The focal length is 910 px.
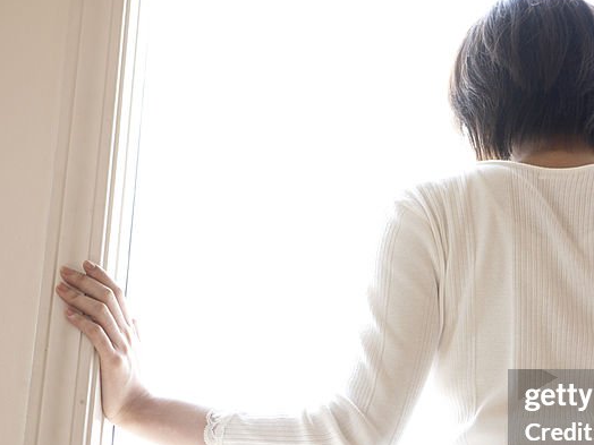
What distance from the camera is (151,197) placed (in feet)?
4.43

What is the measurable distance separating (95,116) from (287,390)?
1.47 feet

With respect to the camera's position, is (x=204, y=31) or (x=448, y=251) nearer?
(x=448, y=251)

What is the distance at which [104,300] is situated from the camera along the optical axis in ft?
3.79

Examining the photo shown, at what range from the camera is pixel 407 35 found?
1410 millimetres

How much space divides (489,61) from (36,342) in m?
0.66

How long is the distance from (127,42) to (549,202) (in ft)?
2.05

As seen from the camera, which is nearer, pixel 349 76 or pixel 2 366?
pixel 2 366

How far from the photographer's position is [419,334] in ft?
3.22

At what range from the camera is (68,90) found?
126cm

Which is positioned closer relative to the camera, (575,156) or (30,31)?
(575,156)

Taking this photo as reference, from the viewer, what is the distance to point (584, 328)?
35.3 inches

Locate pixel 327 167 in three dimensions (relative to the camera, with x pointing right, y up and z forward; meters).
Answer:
(0.05, 0.08, 1.36)

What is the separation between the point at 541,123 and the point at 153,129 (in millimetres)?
581

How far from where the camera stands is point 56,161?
1.23 metres

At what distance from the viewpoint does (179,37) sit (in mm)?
1430

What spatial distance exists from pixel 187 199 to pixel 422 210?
0.45 meters

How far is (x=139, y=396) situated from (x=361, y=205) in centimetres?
43

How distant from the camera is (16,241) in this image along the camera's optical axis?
1.22 m

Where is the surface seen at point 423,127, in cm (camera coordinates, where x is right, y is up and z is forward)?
(19, 14, 137)

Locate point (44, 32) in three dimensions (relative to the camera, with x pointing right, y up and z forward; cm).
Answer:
(-34, 26, 131)
